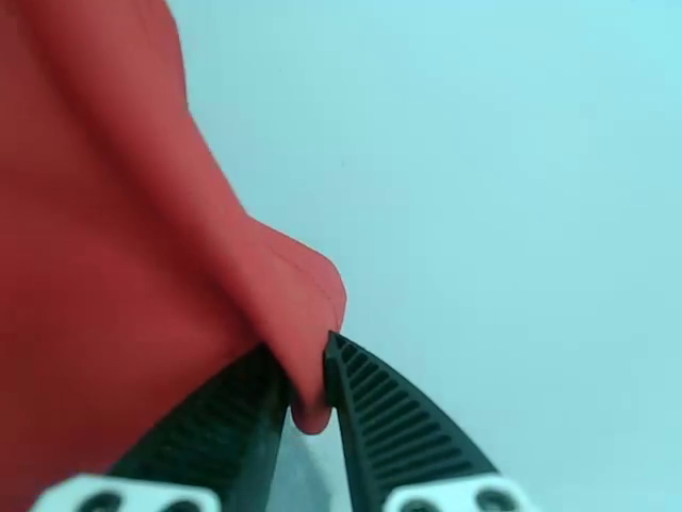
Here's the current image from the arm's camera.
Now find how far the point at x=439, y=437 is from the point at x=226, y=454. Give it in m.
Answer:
0.039
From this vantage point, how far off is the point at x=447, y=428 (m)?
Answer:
0.093
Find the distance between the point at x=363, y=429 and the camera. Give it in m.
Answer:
0.093
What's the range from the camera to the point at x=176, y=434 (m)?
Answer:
0.088
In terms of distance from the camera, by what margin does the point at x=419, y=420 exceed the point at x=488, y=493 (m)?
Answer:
0.020
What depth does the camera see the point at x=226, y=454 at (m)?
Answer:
0.085
